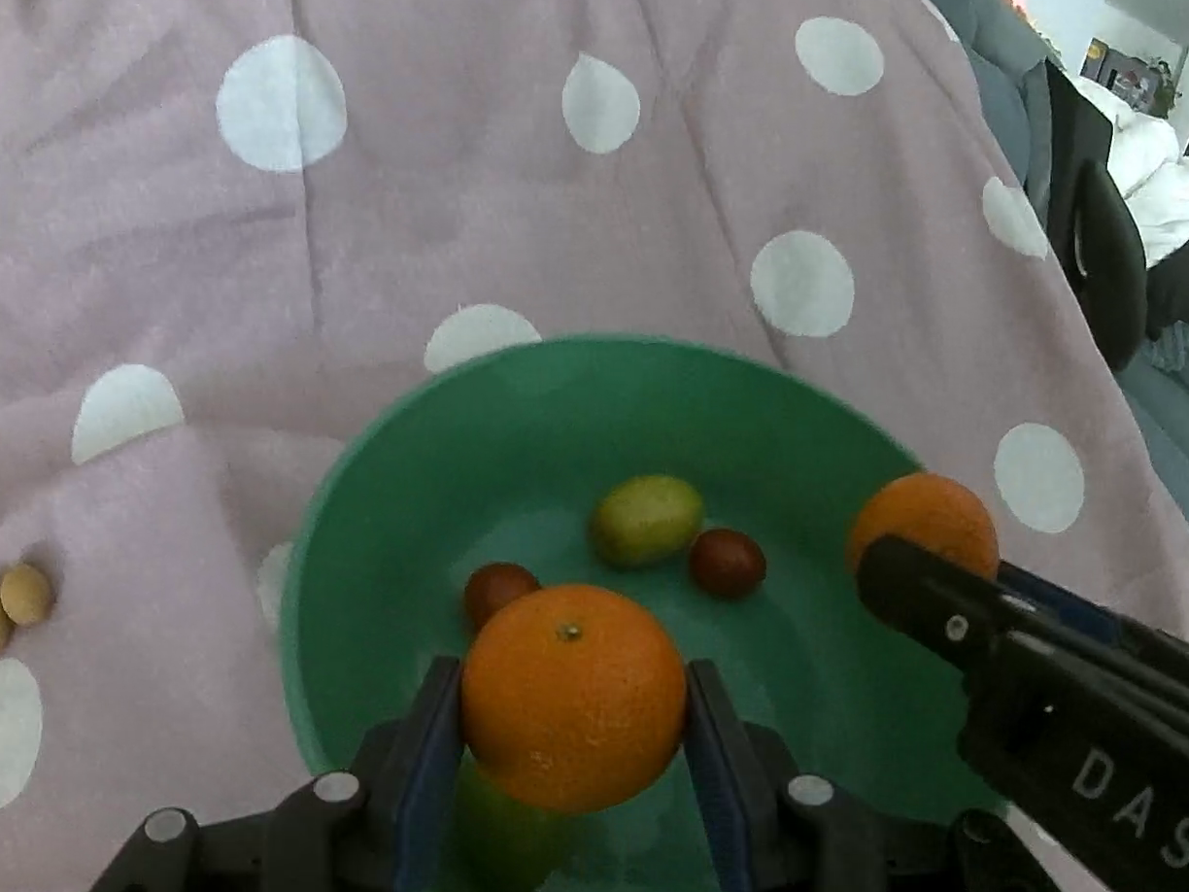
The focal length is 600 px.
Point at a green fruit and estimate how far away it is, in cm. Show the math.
Position in the image: (652, 515)
Edge pixels: (593, 548), (697, 491)
Size in pixels = √((697 − 593)² + (548 − 491)²) = 119 px
Physical size ≈ 4.6 cm
Distance = focal length × physical size / size in pixels = 600 × 4.6 / 119 = 23.2 cm
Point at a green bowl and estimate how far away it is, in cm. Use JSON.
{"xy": [494, 463], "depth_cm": 21.3}
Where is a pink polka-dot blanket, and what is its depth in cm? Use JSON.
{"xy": [171, 182], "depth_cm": 19.6}
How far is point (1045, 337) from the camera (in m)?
0.289
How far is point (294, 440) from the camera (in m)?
0.228
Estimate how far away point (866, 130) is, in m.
0.301
